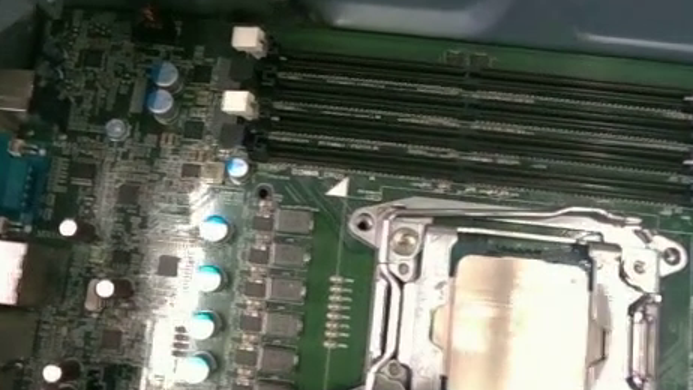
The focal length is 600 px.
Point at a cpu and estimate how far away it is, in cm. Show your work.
Pixel: (518, 332)
Opposite edges: (433, 328), (587, 340)
Apparent span = √((587 − 433)² + (340 − 328)²) = 154 px
Actual span ≈ 4.4 cm
Depth = focal length × actual span / apparent span = 600 × 4.4 / 154 = 17.1 cm
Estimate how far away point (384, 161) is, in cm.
18.9
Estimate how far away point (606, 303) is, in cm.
17.4
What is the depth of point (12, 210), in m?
0.184
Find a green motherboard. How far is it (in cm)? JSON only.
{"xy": [291, 276], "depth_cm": 18.1}
